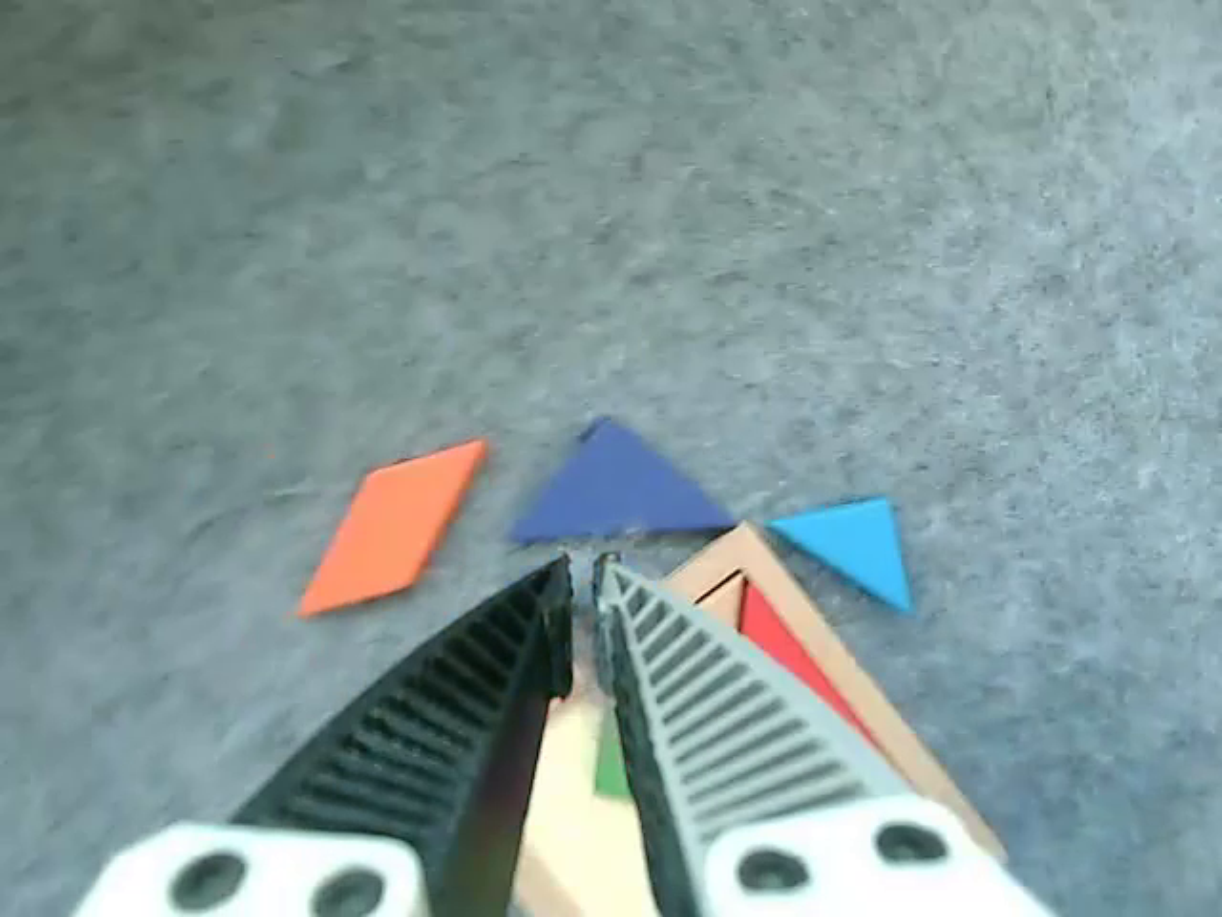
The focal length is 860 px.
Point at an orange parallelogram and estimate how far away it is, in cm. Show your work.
Location: (392, 526)
Edge pixels: (350, 505), (433, 550)
Apparent size = sqrt((433 - 350)**2 + (550 - 505)**2) = 94 px
Actual size ~ 2.7 cm
Distance = focal length * actual size / apparent size = 860 * 2.7 / 94 = 24.7 cm
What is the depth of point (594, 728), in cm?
25.1
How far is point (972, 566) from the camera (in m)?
0.245
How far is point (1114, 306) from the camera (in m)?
0.241
